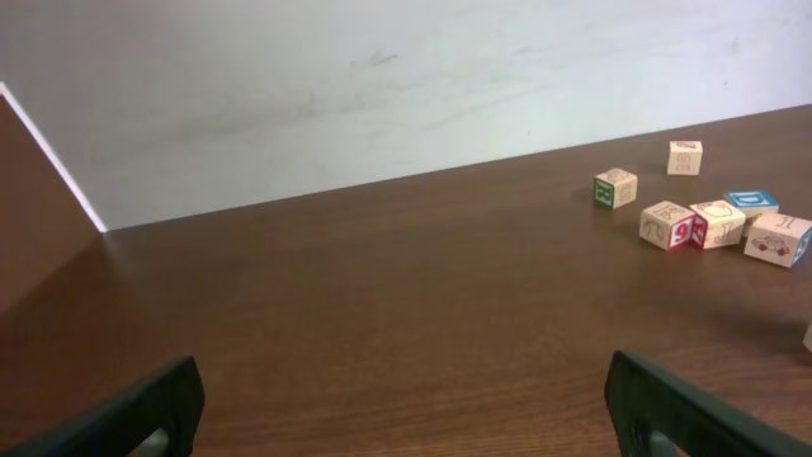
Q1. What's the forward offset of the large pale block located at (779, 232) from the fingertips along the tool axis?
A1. 211mm.

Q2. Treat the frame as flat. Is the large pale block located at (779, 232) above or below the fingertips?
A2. Above.

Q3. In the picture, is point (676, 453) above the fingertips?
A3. No.

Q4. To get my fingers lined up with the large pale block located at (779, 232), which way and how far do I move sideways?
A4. Right: 288mm.

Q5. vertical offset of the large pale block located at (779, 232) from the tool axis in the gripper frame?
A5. Down: 69mm.

